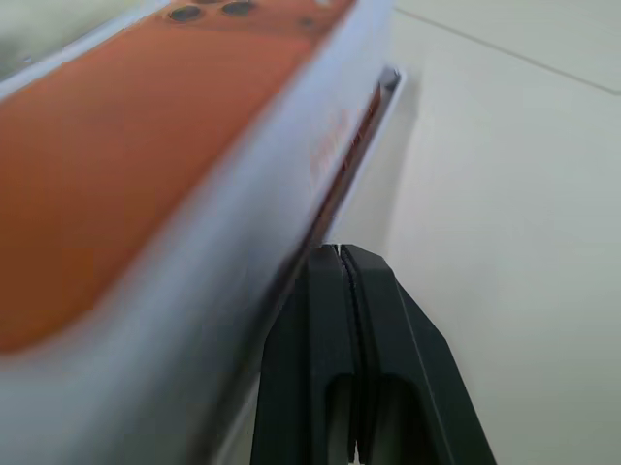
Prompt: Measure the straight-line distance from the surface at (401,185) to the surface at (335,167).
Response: ~4.0 cm

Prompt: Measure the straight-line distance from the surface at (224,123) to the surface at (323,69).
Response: ~3.4 cm

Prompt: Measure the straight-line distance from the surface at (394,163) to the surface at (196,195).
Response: ~10.2 cm

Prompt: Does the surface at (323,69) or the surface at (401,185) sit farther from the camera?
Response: the surface at (401,185)

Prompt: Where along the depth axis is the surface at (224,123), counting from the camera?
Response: ~8.1 cm

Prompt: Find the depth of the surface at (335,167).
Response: ~12.0 cm

